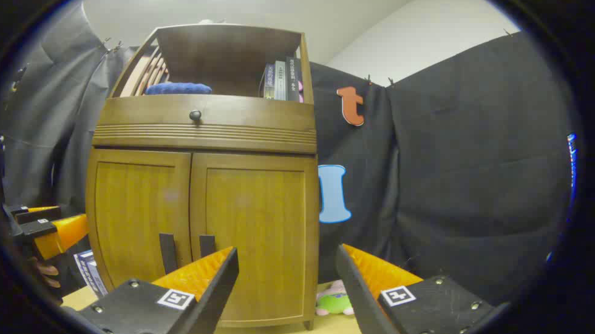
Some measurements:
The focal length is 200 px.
depth of pixel (x=227, y=96)
=> 409 mm.
Now find how far pixel (x=385, y=93) is from pixel (x=143, y=90).
=> 1448 mm.
Looking at this photo, what's the depth of pixel (x=240, y=203)?
=> 379 mm.
Give me the range from the camera to pixel (x=390, y=108).
=> 1197 mm.
